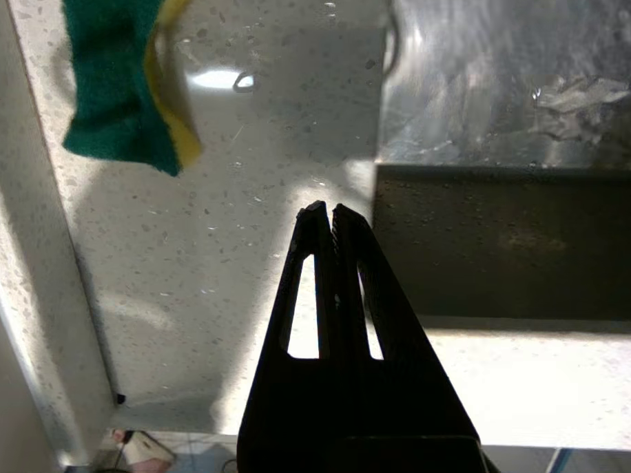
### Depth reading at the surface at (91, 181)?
238 millimetres

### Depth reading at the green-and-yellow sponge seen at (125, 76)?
185 millimetres

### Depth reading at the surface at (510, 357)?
278 millimetres

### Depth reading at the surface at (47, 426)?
247 millimetres

